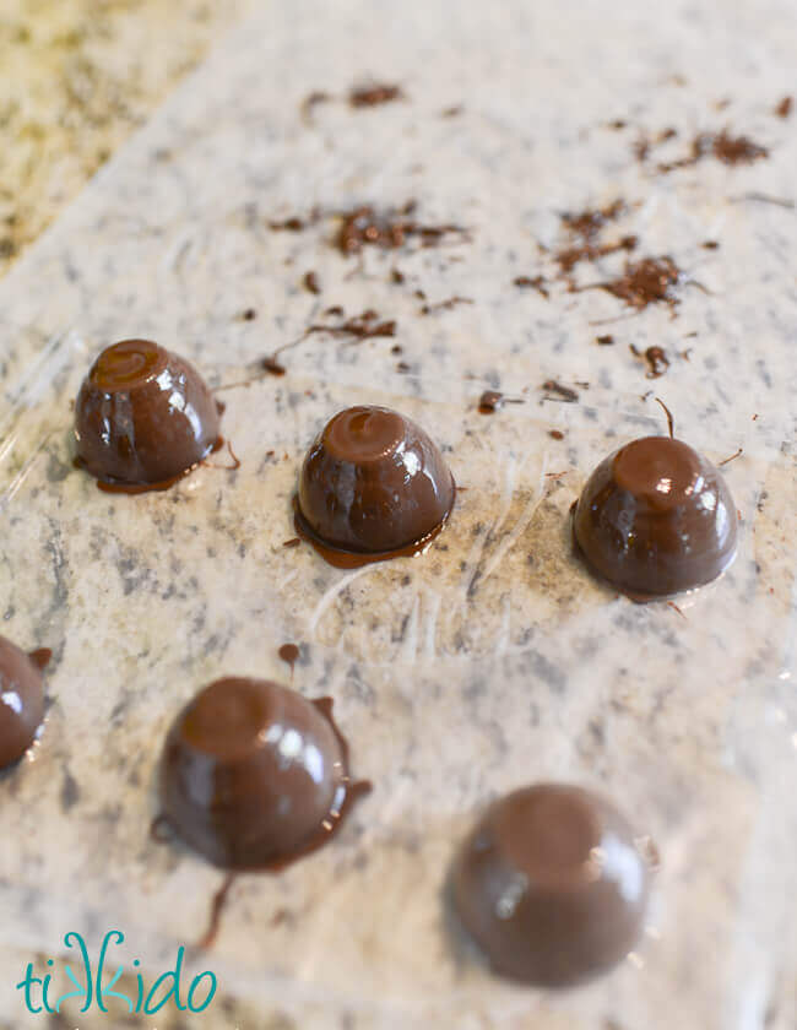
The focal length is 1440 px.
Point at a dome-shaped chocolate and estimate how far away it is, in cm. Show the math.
Pixel: (551, 884)
Endpoints: (541, 784), (563, 985)
Size in pixels = √((563 - 541)² + (985 - 784)²) = 202 px
Physical size ≈ 3.0 cm
Distance = focal length · physical size / size in pixels = 1440 · 3.0 / 202 = 21.4 cm
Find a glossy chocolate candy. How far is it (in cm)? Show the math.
Pixel: (254, 774)
Endpoints: (163, 757), (362, 791)
Size in pixels = √((362 - 163)² + (791 - 757)²) = 202 px
Physical size ≈ 3.1 cm
Distance = focal length · physical size / size in pixels = 1440 · 3.1 / 202 = 22.1 cm
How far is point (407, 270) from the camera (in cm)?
32.6
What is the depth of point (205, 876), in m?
0.23
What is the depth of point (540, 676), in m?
0.25
